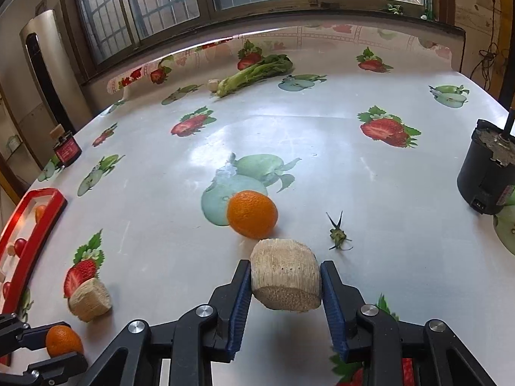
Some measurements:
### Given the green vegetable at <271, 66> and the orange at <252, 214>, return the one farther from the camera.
The green vegetable.

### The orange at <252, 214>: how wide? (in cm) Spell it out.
Four centimetres.

